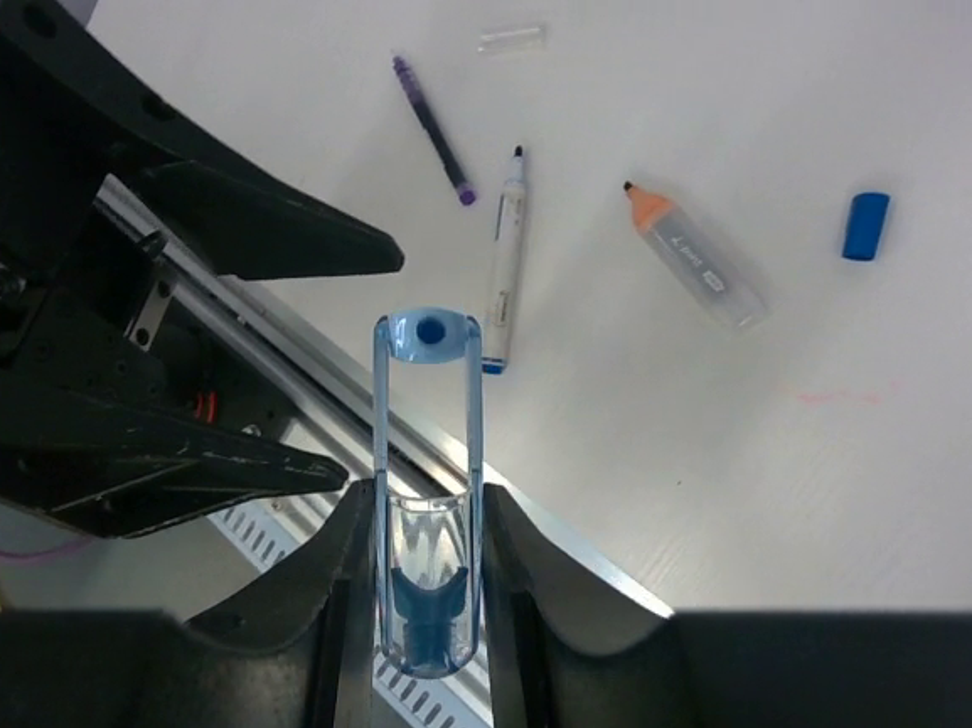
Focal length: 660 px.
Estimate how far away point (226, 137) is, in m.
0.50
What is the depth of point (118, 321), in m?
0.22
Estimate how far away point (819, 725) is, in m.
0.03
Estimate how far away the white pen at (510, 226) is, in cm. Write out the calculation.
Physical size ≈ 13.8 cm
Opposite edges: (492, 374), (521, 146)
Apparent size = sqrt((521 - 492)^2 + (374 - 146)^2) = 230 px
Depth = focal length * physical size / apparent size = 660 * 13.8 / 230 = 39.6 cm
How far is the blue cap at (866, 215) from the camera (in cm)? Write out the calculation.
Physical size ≈ 3.3 cm
Opposite edges: (857, 259), (872, 192)
Apparent size = sqrt((872 - 857)^2 + (259 - 192)^2) = 69 px
Depth = focal length * physical size / apparent size = 660 * 3.3 / 69 = 31.6 cm
